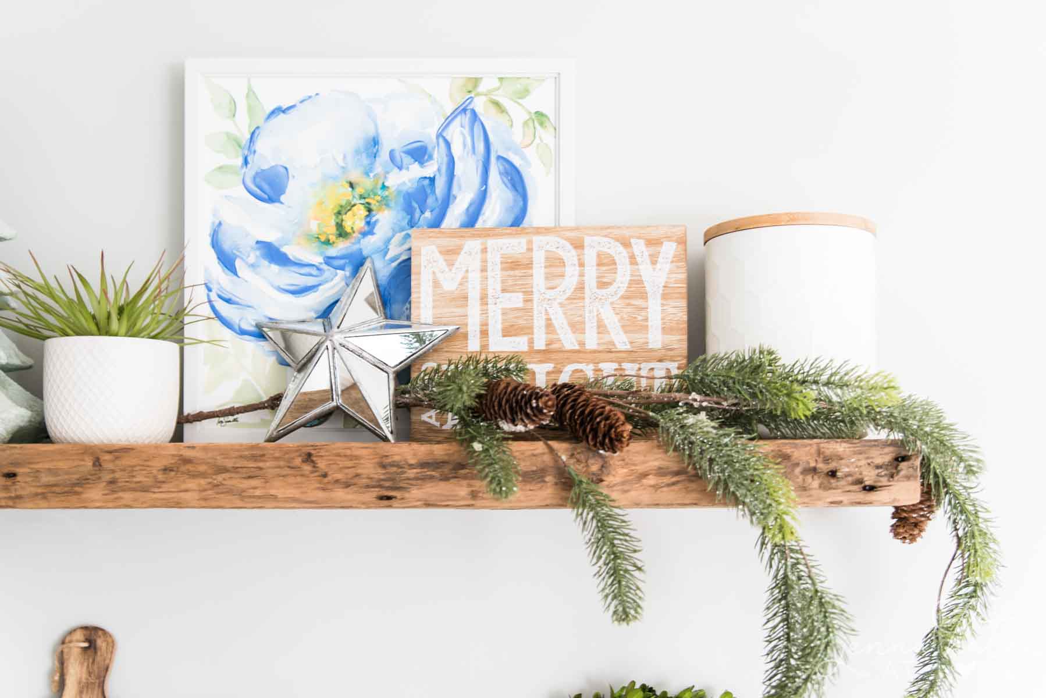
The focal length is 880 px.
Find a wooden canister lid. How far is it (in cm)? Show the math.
Location: (789, 221)
Endpoints: (705, 231), (870, 221)
Span in the image = sqrt((870 - 705)^2 + (231 - 221)^2) = 165 px
Physical span: about 12.3 cm
Distance = focal length * physical span / span in the image = 880 * 12.3 / 165 = 65.6 cm
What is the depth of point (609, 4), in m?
0.756
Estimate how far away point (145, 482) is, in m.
0.610
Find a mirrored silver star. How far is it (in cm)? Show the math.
Location: (348, 360)
Endpoints: (267, 435), (443, 324)
Span in the image = sqrt((443 - 267)^2 + (435 - 324)^2) = 208 px
Physical span: about 15.8 cm
Distance = focal length * physical span / span in the image = 880 * 15.8 / 208 = 66.8 cm
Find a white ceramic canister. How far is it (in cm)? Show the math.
Location: (793, 285)
Endpoints: (705, 276), (875, 295)
Span in the image = sqrt((875 - 705)^2 + (295 - 276)^2) = 171 px
Physical span: about 12.6 cm
Distance = focal length * physical span / span in the image = 880 * 12.6 / 171 = 64.8 cm
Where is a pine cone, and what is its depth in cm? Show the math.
Location: (517, 405)
Endpoints: (479, 401), (554, 409)
Span in the image = sqrt((554 - 479)^2 + (409 - 401)^2) = 75 px
Physical span: about 5.1 cm
Distance = focal length * physical span / span in the image = 880 * 5.1 / 75 = 59.8 cm
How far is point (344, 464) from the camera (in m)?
0.607
